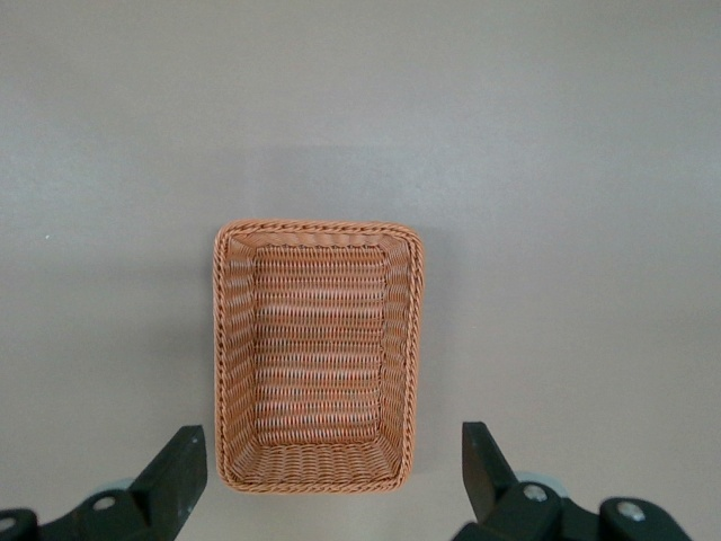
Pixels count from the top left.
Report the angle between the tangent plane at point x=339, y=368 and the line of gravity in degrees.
~89 deg
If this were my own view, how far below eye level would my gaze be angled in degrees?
~82 deg
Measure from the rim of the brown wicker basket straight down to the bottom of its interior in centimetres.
~5.7 centimeters
